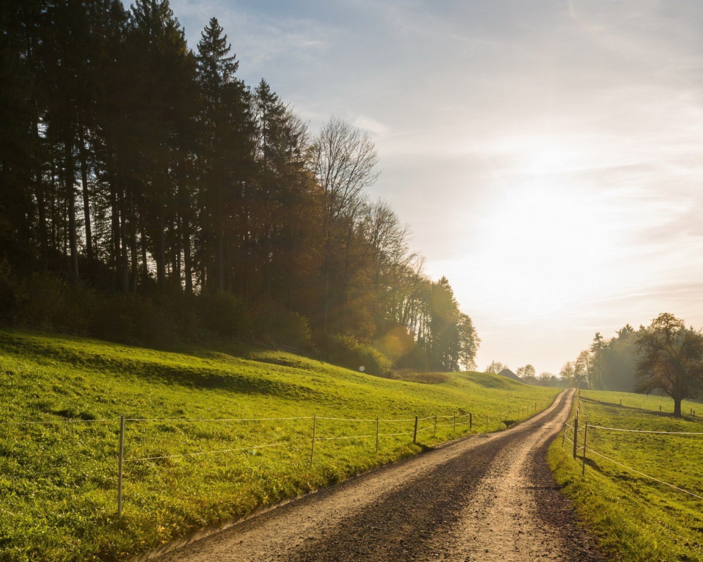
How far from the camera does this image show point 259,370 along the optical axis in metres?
30.9

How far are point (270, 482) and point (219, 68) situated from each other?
42928 mm

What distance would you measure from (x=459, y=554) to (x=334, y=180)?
162ft

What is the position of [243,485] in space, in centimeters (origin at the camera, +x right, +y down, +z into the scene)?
(-264, 500, 998)

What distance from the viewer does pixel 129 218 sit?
1382 inches

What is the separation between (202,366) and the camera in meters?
26.3

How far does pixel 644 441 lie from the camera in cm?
3038

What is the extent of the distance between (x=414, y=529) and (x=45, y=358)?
1913cm

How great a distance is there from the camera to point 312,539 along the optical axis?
24.9 ft

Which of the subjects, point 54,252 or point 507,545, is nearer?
point 507,545

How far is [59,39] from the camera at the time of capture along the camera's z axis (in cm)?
3025

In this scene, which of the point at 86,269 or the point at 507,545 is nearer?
the point at 507,545

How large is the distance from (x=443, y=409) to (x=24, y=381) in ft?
99.7

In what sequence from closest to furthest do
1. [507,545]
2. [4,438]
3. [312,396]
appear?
[507,545], [4,438], [312,396]

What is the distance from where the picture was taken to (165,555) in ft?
22.9

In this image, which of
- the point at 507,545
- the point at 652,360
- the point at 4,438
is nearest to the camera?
the point at 507,545

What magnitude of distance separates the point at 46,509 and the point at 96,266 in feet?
119

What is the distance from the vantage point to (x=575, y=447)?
696 inches

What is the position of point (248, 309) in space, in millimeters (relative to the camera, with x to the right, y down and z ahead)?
(-10653, 2988, 42500)

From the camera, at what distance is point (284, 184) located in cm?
4638

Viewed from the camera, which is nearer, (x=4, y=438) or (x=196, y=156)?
(x=4, y=438)

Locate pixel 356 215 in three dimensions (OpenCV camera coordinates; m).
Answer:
(0.71, -9.15, 57.38)

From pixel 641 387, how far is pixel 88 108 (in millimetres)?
76765
